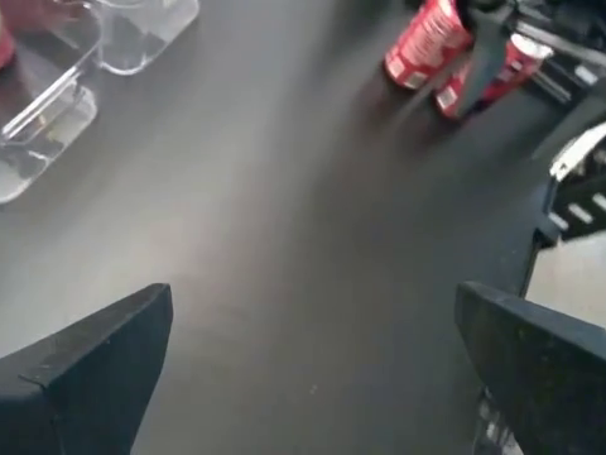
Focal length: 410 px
Q1. What is the true 3D distance from the point at (303,199) to the point at (467,226)? (in mm) No need to be exact. Leave out the unit.
A1. 209

Q2. What is the true 3D distance from the point at (178,301) to the point at (462,205)? (in mm) No need to be exact. Leave out the unit.
A2. 352

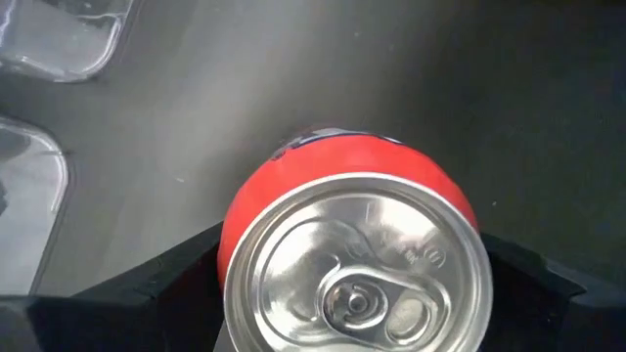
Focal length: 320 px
Q3. What is the true 3D distance from the point at (489,260) to the point at (488,60)? (in mm) No need to be exact. Leave out the unit.
A3. 186

Q4. What is the true 3D distance from the point at (347,39) to the point at (464,73)? (in mm) No need to be exact. Leave out the unit.
A4. 82

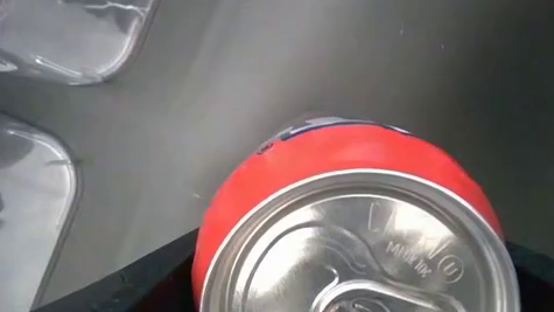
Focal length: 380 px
Q5. What is the true 3D distance from the point at (131,302) to the point at (483,113)? (in mm) No need to be exact. Leave out the unit.
A5. 200

Q6. What is the true 3D distance from the point at (350,192) to the point at (502,32)? (in mm) No need to be exact. Leave out the unit.
A6. 182

